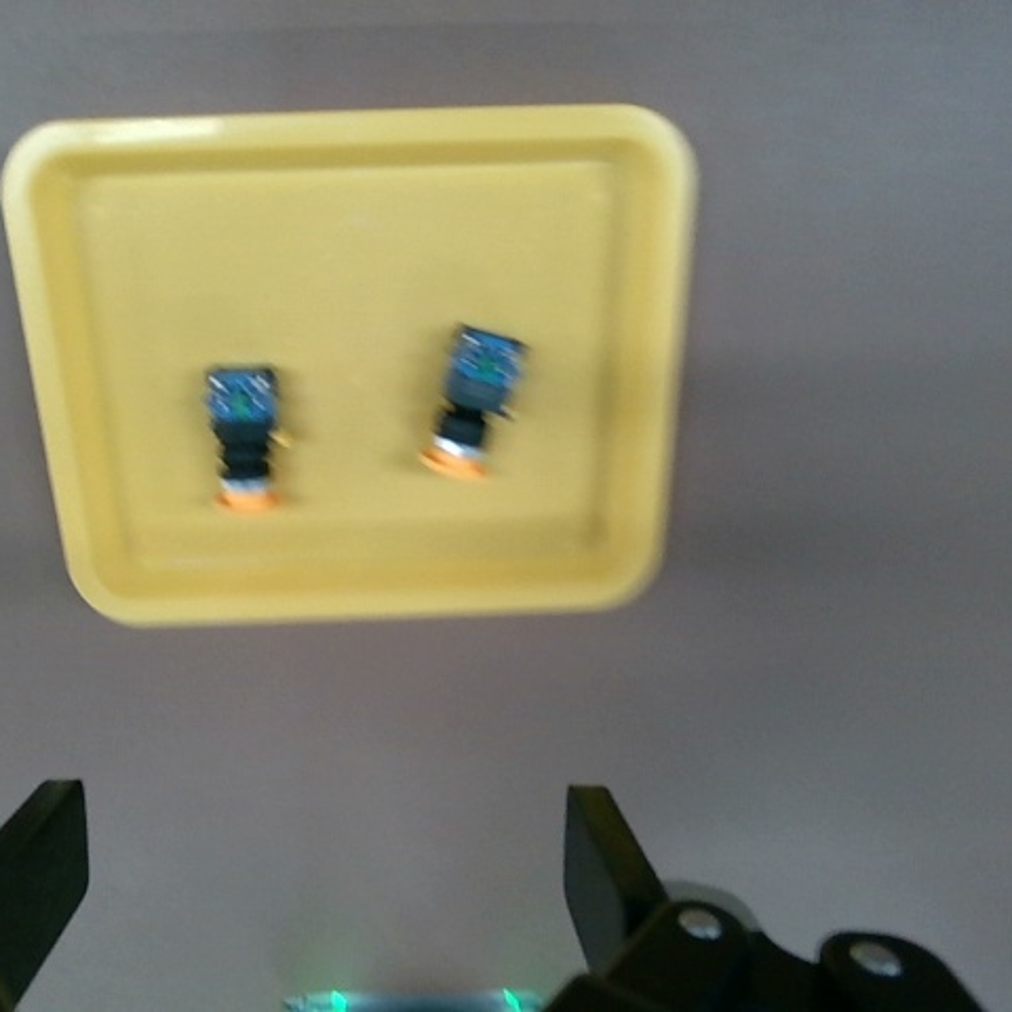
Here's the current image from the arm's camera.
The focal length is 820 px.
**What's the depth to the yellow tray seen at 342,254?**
About 43.4 cm

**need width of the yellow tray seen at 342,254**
About 34.8 cm

